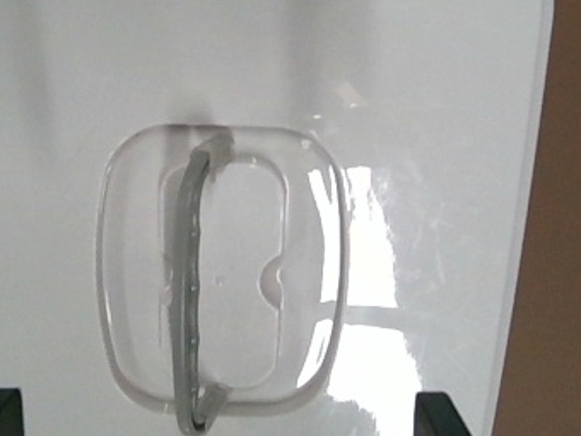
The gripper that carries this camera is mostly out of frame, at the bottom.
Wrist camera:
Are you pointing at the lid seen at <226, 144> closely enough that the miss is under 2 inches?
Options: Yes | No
No
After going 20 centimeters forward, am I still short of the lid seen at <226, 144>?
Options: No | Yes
No
